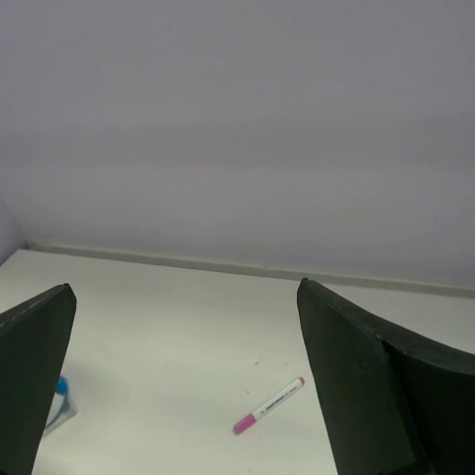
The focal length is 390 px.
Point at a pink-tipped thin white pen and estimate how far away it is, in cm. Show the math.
Position in the image: (268, 407)
Opposite edges: (233, 432), (304, 379)
Size in the image = √((304 − 233)² + (432 − 379)²) = 89 px
Real size ≈ 12.8 cm
Distance from the camera = focal length × real size / size in the image = 390 × 12.8 / 89 = 56.1 cm
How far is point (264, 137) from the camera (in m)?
0.628
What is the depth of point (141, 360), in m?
0.649
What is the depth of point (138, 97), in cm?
65.3
